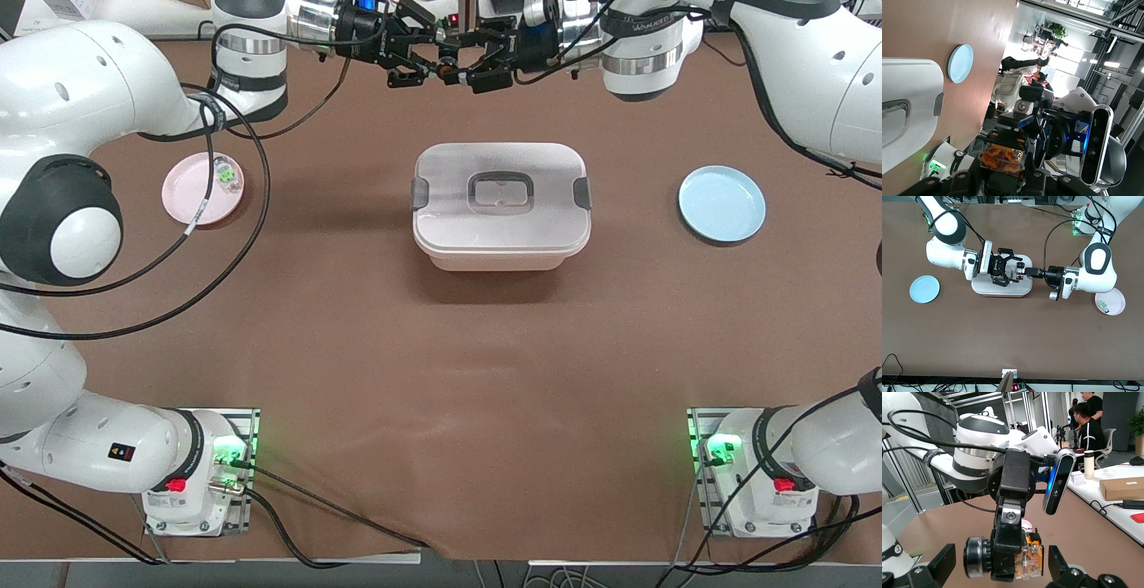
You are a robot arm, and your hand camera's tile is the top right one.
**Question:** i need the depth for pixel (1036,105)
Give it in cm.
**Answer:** 20.6 centimetres

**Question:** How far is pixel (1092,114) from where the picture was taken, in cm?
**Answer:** 21.0 centimetres

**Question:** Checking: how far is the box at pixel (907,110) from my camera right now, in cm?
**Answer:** 34.1 centimetres

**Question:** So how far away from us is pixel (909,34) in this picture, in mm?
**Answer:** 465 millimetres

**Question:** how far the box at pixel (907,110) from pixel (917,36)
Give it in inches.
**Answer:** 10.6 inches

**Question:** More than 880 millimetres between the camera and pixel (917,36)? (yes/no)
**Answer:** No

